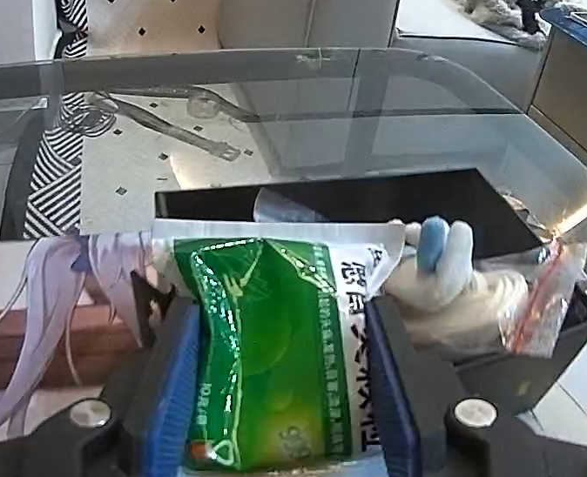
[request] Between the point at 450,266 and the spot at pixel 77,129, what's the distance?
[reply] Around 0.319 m.
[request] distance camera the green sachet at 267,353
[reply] Around 0.119 m.
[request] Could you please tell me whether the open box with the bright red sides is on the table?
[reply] There is an open box at the table, but its sides are black rather than bright red.
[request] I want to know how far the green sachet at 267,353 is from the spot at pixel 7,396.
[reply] Around 0.172 m.
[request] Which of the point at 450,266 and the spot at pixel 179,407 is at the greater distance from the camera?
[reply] The point at 450,266.
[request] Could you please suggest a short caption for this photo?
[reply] Gripper with a green-and-white packet
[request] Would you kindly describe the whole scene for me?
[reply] A gripper's two dark jaws are on either side of a shiny green and white packet with printed characters, above a glass table. Behind it is an open black box, with a pale object in clear plastic on the right and a picture of a character with long lilac hair on the left. Through the glass, a light floor with small dark diamonds and a black-and-white patterned strip can be seen.
